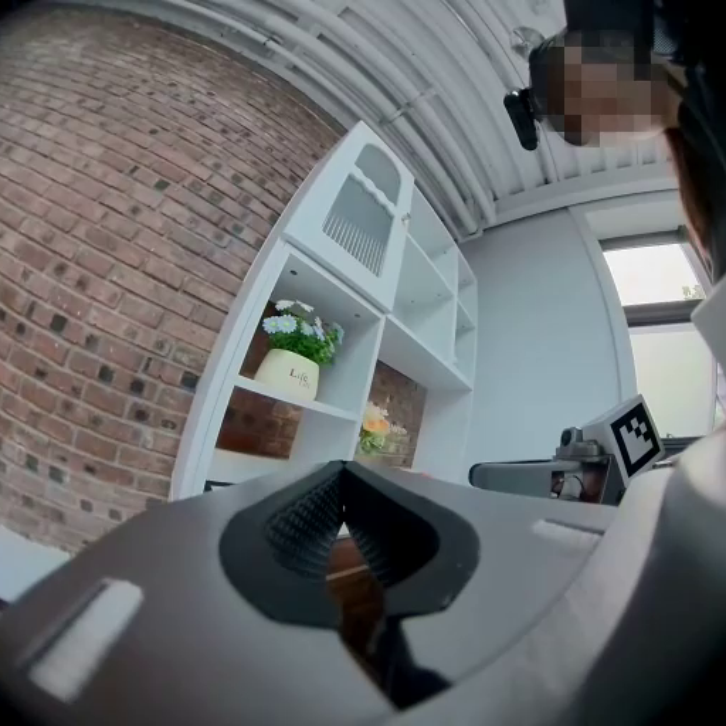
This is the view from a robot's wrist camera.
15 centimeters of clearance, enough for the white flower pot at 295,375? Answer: yes
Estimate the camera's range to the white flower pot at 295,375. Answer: 39.0 centimeters
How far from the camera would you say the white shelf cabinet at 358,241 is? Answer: 45.1 centimeters
